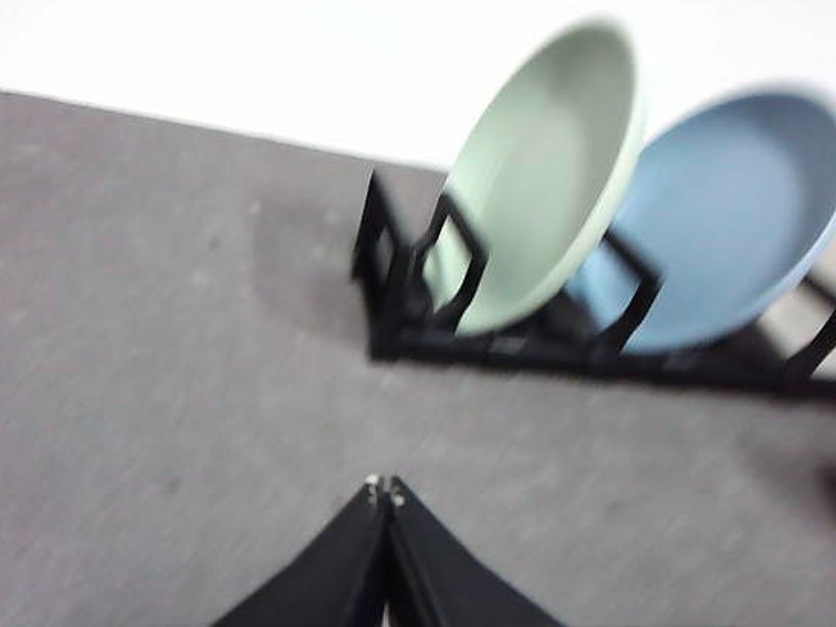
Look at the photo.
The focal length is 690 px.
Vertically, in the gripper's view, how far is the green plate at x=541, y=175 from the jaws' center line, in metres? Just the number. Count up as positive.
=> +0.027
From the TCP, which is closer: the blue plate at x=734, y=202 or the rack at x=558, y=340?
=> rack
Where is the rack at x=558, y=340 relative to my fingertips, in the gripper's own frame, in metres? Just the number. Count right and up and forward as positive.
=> (+0.117, -0.079, +0.329)
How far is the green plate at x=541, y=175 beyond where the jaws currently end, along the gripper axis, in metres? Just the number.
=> 0.352
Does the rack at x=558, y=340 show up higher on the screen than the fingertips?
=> yes
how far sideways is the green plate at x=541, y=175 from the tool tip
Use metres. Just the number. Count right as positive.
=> +0.102
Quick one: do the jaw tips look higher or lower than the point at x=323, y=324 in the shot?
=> lower
